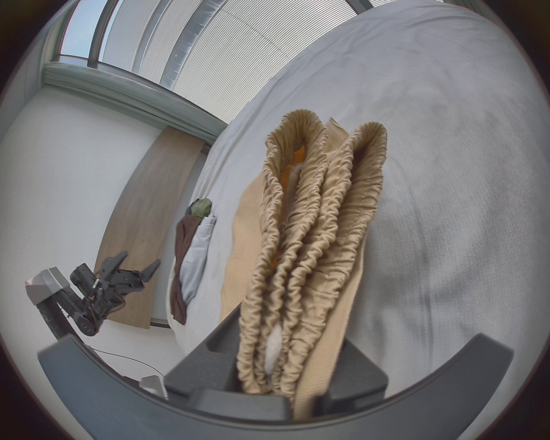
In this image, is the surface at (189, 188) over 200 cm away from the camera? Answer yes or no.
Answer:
no
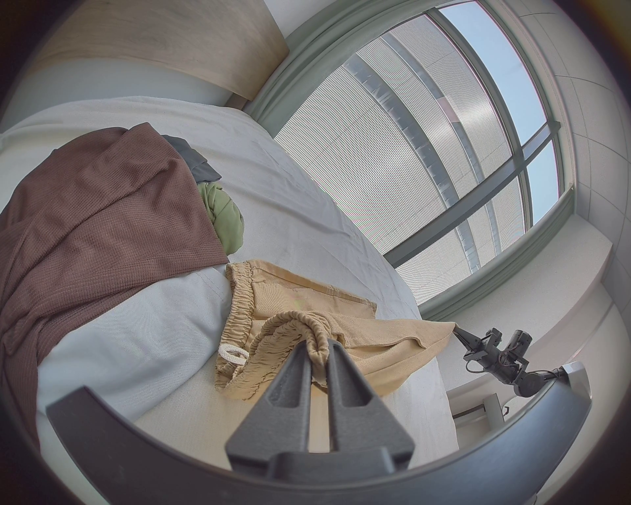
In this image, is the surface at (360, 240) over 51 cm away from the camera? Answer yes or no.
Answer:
yes
